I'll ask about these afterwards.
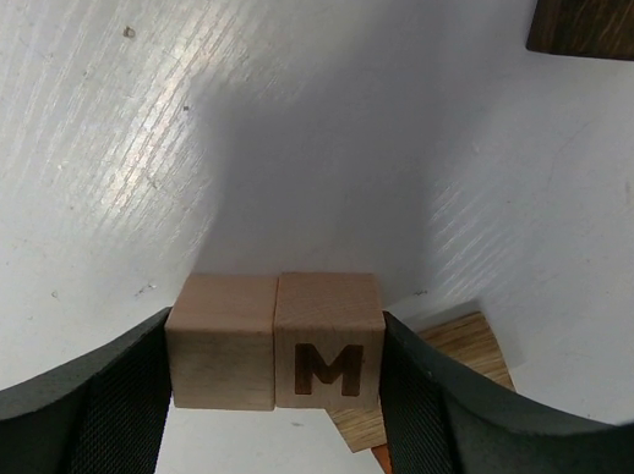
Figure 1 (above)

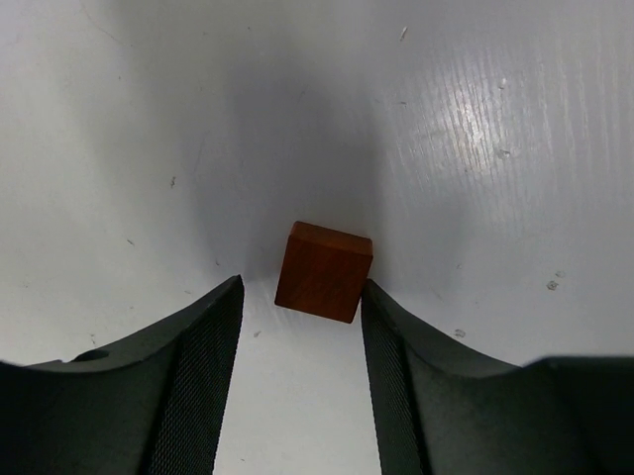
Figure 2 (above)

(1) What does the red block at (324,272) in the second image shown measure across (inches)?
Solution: 1.1 inches
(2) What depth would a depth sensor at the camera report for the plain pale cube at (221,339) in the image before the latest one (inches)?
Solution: 5.0 inches
